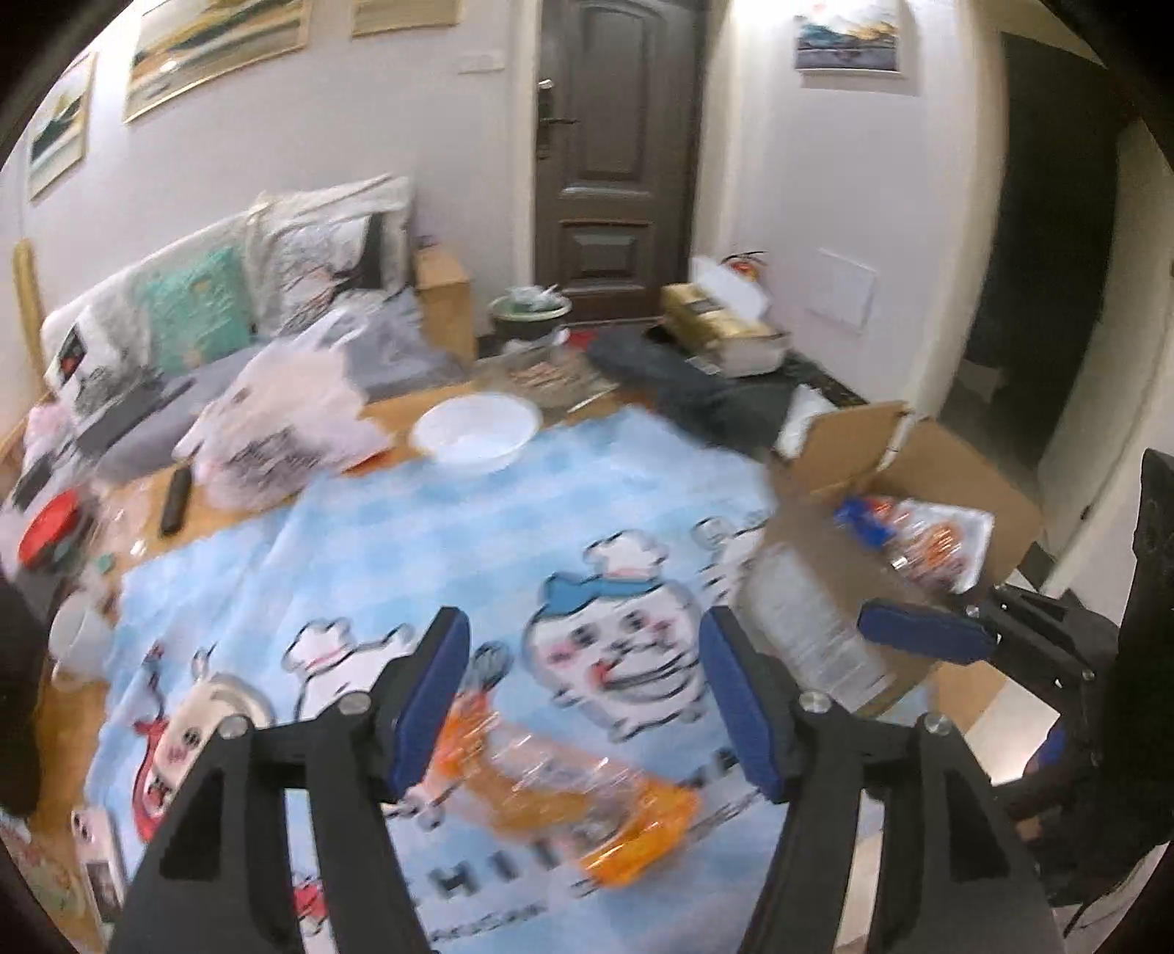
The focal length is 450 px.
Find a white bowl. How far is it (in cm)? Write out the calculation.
Position in the image: (470, 435)
Edges: (412, 445), (541, 424)
Apparent size = sqrt((541 - 412)^2 + (445 - 424)^2) = 131 px
Actual size: about 14.4 cm
Depth = focal length * actual size / apparent size = 450 * 14.4 / 131 = 49.5 cm
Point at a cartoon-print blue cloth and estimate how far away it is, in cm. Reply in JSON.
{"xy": [585, 558], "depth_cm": 39.9}
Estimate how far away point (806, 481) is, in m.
0.283
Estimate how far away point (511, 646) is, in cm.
32.7
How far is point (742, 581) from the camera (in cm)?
33.7
